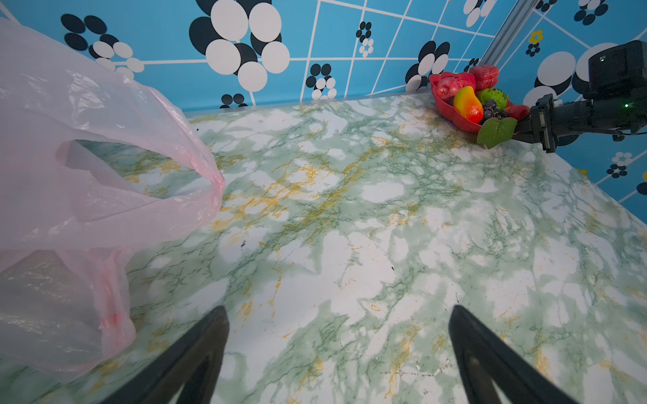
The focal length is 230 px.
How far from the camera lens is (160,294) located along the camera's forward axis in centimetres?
23.5

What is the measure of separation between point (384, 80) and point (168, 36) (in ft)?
1.532

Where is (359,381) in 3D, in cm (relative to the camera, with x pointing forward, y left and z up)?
(22.8, -2.2, -18.3)

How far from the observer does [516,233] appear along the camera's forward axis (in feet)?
1.294

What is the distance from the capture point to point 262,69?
1.449 ft

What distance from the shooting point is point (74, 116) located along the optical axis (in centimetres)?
15.1

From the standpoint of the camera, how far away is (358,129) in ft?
1.562

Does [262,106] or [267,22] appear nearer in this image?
[267,22]

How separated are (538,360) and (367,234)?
0.812 ft

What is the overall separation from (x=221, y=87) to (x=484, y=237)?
531mm

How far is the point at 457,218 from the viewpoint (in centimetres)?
38.6

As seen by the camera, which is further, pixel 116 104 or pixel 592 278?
pixel 592 278

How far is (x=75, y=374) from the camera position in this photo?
0.576 ft

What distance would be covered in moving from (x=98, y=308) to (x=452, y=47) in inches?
32.25

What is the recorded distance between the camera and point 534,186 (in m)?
0.490

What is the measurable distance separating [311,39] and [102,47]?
0.321 metres

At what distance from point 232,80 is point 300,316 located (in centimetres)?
40.2

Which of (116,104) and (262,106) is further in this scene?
(262,106)

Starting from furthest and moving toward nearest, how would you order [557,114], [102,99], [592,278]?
[557,114] > [592,278] > [102,99]

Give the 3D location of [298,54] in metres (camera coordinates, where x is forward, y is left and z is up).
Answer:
(0.454, 0.079, 0.250)

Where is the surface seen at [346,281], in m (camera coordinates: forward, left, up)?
(0.284, -0.012, -0.111)

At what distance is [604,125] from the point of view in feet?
1.268

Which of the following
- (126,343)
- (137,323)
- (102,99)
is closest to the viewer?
(102,99)
